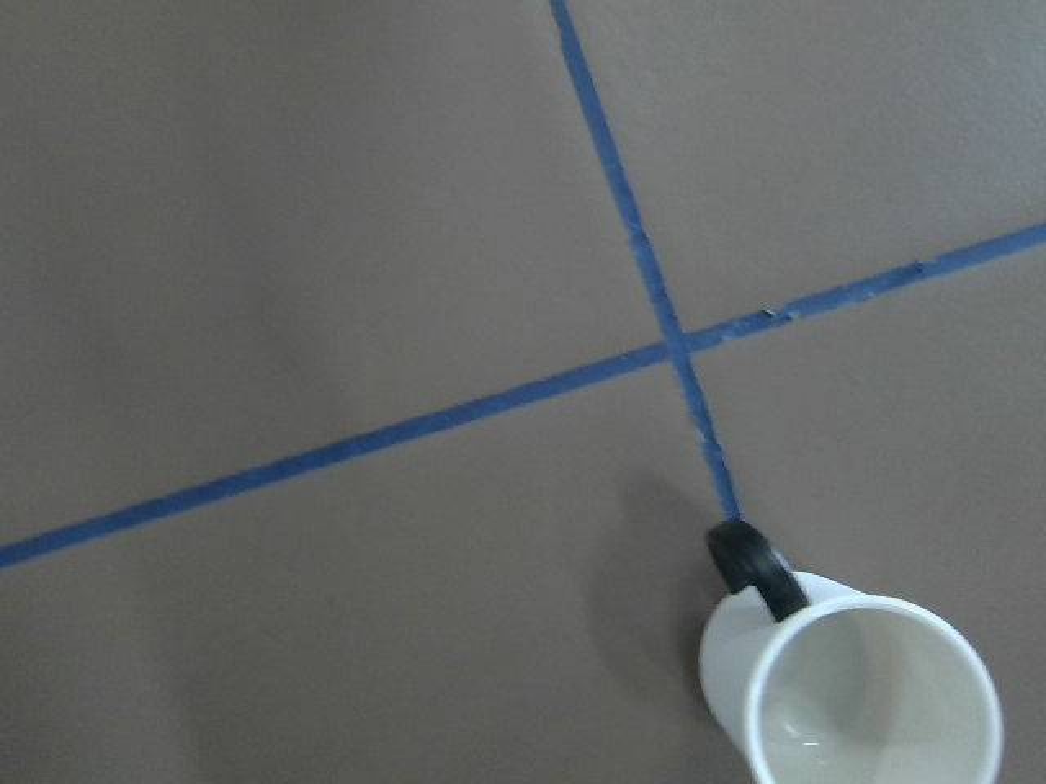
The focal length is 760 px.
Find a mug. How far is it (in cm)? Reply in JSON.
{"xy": [834, 681], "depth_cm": 36.2}
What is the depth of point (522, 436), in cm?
36.7
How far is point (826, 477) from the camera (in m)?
0.37
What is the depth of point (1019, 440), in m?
0.37
